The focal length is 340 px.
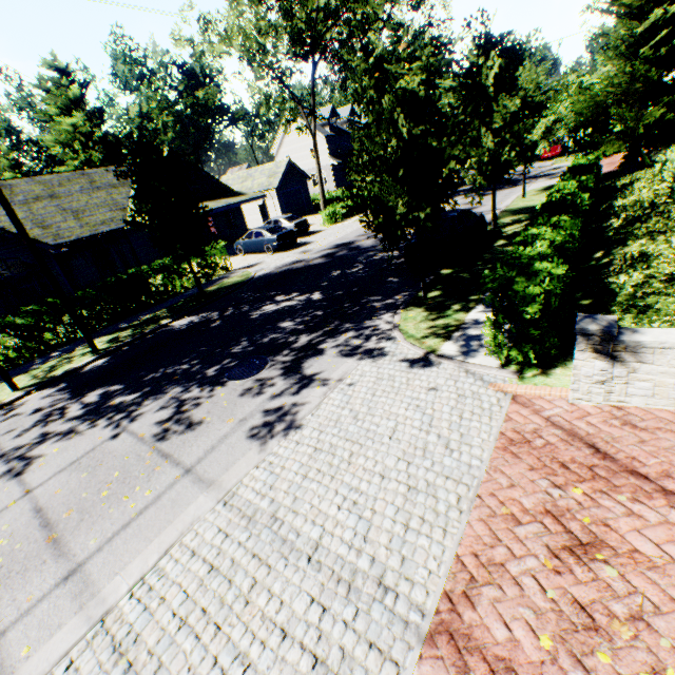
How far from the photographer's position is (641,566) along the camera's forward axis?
10.3 feet

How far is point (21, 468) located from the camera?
274 inches

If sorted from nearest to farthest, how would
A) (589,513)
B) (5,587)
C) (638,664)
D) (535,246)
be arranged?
(638,664), (589,513), (5,587), (535,246)

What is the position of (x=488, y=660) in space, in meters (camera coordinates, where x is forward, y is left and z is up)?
(2.92, -1.31, -2.80)

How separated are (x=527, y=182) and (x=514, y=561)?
92.6 ft

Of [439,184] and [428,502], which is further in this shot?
[439,184]

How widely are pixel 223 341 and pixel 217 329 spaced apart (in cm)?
122

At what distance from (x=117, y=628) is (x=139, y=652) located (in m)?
0.50

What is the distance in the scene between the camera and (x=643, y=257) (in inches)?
313

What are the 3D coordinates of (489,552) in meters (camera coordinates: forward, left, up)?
(3.70, -1.67, -2.35)

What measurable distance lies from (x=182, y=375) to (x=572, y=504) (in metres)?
8.68

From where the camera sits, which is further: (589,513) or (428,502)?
(428,502)

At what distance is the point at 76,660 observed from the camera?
143 inches

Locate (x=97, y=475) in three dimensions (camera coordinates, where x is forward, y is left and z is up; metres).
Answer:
(6.27, 4.46, -2.56)

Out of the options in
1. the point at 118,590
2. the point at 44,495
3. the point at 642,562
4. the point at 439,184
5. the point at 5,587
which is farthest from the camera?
the point at 439,184

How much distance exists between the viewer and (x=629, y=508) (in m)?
3.62

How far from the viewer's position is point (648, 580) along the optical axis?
3043 mm

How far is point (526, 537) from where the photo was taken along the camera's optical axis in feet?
12.2

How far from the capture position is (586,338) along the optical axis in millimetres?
4656

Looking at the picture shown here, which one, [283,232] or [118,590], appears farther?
[283,232]

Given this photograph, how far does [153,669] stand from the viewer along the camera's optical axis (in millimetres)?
3387

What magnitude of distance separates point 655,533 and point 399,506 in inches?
102

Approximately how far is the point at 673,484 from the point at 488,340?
349 cm
